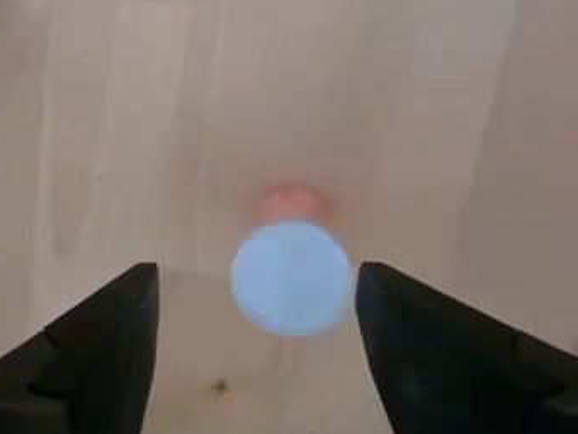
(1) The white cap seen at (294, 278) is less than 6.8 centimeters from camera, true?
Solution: No.
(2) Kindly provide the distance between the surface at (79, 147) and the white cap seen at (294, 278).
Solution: Around 9.9 centimeters.
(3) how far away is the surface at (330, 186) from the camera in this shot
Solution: Around 17.7 centimeters.
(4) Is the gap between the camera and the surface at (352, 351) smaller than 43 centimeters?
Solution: Yes.
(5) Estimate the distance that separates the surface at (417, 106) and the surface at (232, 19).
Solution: Around 6.2 centimeters.
